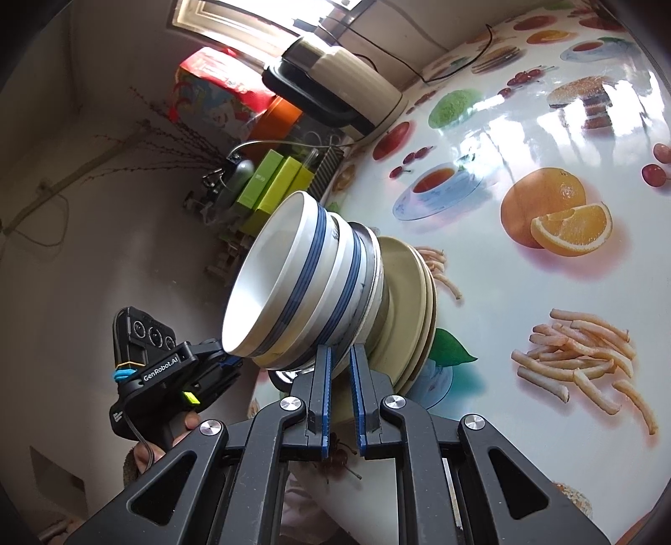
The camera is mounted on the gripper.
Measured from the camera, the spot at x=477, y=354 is 12.4 cm away.
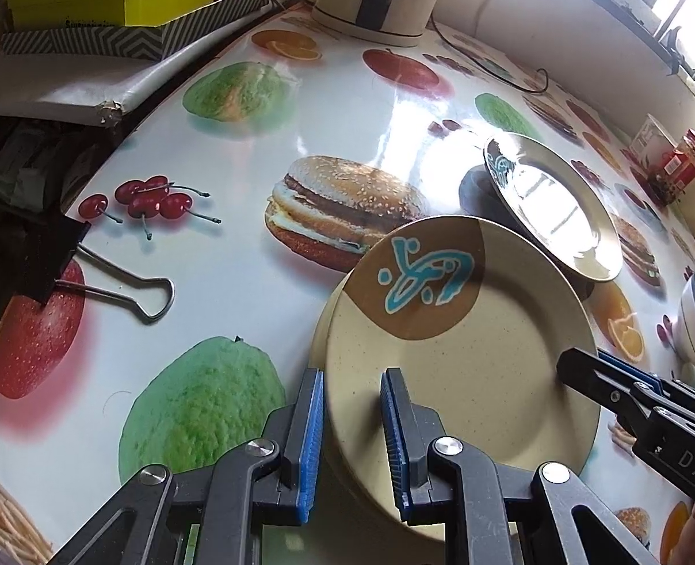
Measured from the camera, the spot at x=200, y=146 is 19.4 cm away.
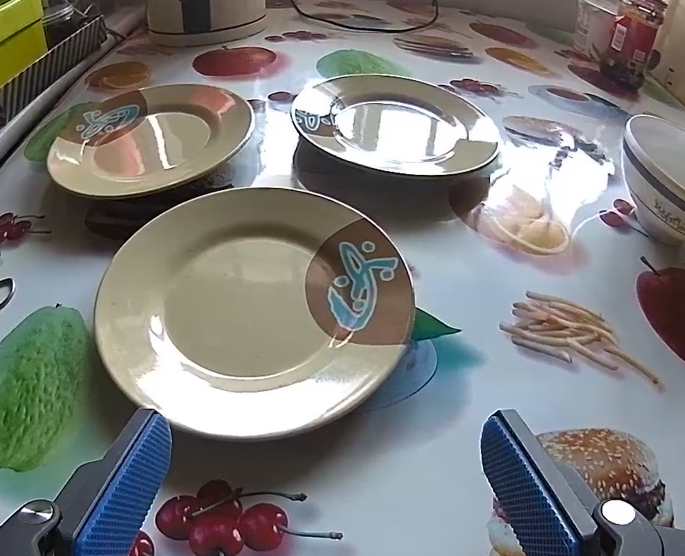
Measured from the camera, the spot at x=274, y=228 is 25.0 cm away.
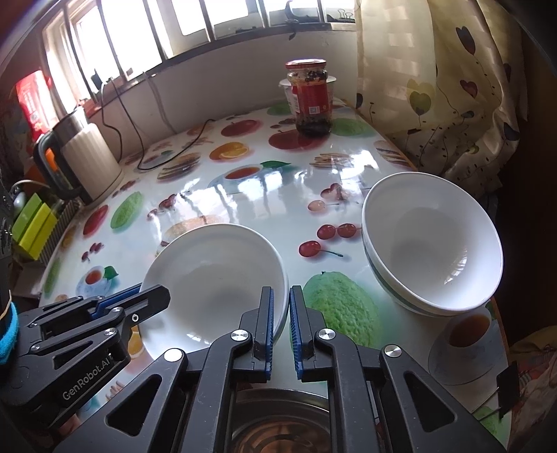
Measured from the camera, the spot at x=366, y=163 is 26.8 cm away.
